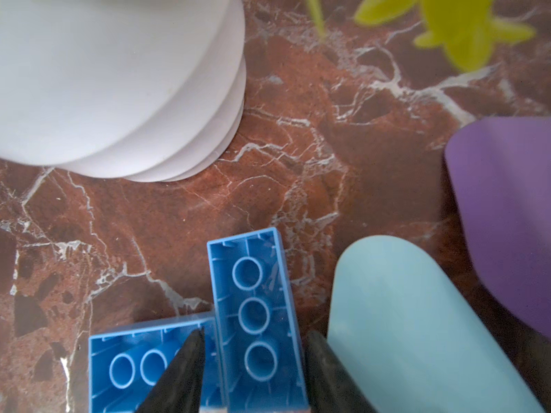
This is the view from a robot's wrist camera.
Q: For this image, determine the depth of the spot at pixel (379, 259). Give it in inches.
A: 4.3 in.
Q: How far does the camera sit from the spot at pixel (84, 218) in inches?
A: 5.5 in.
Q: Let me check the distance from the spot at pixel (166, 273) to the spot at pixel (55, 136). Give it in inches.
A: 3.4 in.
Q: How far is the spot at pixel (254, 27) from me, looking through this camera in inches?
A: 5.9 in.
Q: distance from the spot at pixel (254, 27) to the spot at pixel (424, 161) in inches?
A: 4.9 in.
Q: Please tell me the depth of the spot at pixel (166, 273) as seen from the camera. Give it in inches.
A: 4.9 in.
